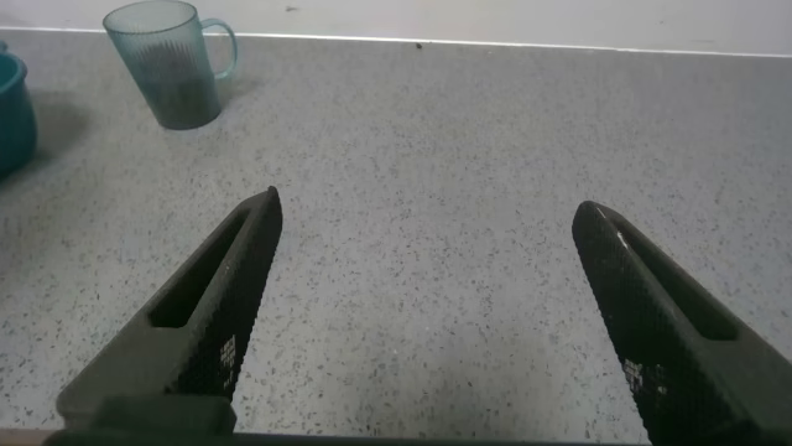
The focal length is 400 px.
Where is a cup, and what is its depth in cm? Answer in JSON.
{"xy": [20, 138], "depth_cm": 37.8}
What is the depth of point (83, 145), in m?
0.426
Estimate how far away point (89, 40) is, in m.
0.607
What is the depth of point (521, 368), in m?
0.269
